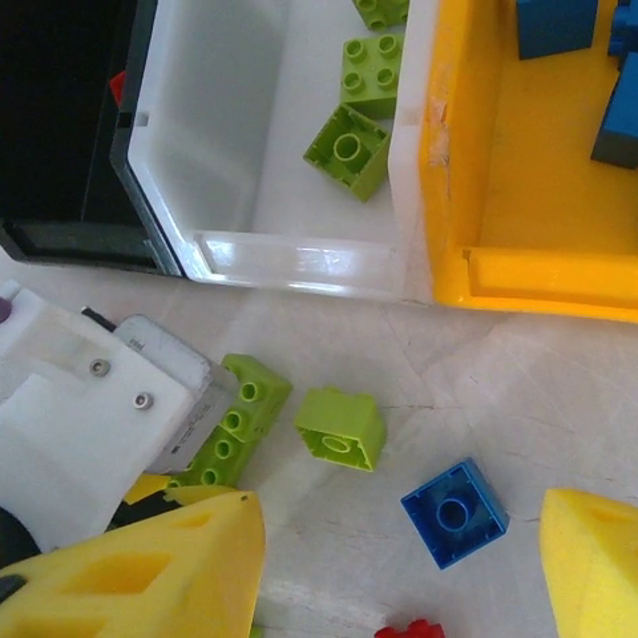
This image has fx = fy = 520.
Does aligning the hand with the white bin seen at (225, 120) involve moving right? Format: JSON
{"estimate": false}
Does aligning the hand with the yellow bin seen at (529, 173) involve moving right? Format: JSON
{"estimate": true}
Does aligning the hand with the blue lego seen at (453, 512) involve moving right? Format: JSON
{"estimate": true}
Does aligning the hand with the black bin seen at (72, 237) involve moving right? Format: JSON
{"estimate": false}
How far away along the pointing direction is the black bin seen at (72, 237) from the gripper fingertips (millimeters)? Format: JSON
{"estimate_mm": 187}
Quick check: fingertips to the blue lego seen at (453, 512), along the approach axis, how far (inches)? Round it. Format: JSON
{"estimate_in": 3}
